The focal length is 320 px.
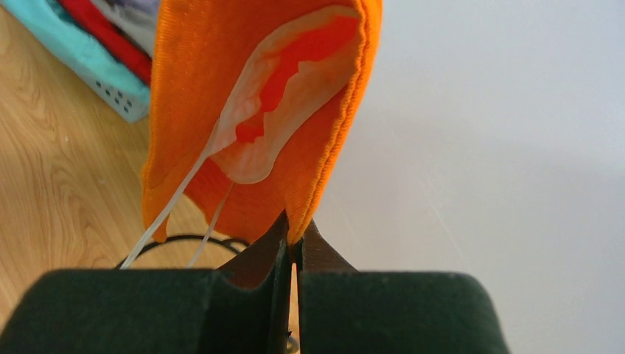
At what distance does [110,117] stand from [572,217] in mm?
604

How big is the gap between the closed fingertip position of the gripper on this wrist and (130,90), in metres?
0.292

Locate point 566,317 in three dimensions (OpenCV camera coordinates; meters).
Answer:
(0.335, 0.186, 0.409)

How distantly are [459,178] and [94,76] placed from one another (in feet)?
1.494

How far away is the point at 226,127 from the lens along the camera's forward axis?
15.8 centimetres

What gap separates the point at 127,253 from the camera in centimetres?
37.3

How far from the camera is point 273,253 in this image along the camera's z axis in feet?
0.298

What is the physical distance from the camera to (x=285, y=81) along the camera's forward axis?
0.142 meters

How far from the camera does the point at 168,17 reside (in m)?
0.115

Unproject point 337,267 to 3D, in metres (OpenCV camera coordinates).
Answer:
(0.007, 0.024, 0.081)

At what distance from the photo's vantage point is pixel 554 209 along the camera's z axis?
0.386 m

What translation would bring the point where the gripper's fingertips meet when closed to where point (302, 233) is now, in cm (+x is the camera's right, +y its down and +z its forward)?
(0.4, 0.0, -4.1)

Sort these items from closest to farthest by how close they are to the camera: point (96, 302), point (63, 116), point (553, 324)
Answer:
point (96, 302), point (63, 116), point (553, 324)

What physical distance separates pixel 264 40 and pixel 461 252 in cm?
44.0

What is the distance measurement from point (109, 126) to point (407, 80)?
1.354 feet

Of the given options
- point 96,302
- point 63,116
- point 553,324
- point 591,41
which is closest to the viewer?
point 96,302

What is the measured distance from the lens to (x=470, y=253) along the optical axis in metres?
0.455

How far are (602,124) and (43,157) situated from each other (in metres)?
0.622

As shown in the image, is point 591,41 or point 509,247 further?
point 509,247

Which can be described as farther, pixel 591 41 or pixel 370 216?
pixel 370 216

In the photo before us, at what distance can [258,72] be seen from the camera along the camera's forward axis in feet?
0.476

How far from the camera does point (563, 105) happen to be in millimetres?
357

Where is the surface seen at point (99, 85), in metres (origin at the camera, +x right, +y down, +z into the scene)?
(-0.269, -0.114, 0.402)

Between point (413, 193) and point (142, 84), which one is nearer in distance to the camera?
point (142, 84)

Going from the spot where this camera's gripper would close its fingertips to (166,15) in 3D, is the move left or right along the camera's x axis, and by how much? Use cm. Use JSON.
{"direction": "left", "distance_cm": 4.6}

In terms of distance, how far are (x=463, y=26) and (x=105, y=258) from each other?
0.507 m

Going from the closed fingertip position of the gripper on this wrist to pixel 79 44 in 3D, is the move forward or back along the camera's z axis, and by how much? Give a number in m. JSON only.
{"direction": "forward", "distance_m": 0.159}
